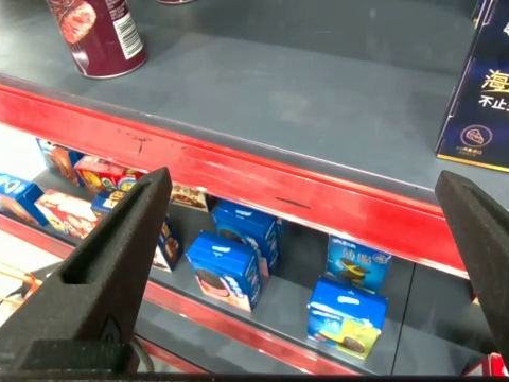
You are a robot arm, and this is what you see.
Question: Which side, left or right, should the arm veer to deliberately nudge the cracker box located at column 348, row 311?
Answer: Right.

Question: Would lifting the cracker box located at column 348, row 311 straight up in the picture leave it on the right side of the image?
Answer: Yes.

